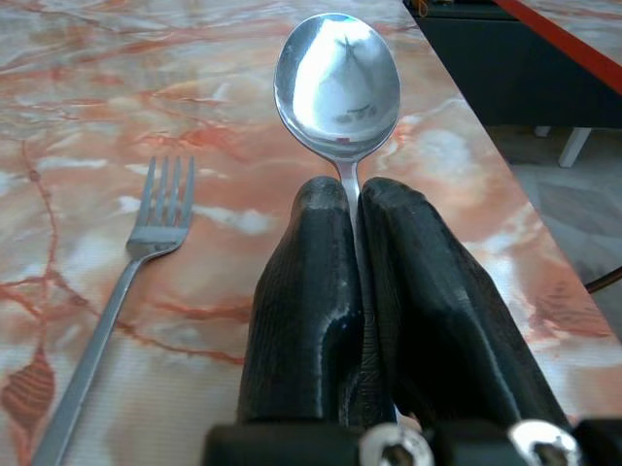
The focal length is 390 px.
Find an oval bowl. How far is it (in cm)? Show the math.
Location: (337, 82)
Edge pixels: (274, 87), (399, 87)
Size in the image = 399 - 274 = 125 px
Physical size ~ 4.1 cm
Distance = focal length * physical size / size in the image = 390 * 4.1 / 125 = 12.8 cm
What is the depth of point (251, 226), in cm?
16.6
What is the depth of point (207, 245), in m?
0.157
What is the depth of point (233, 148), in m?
0.221
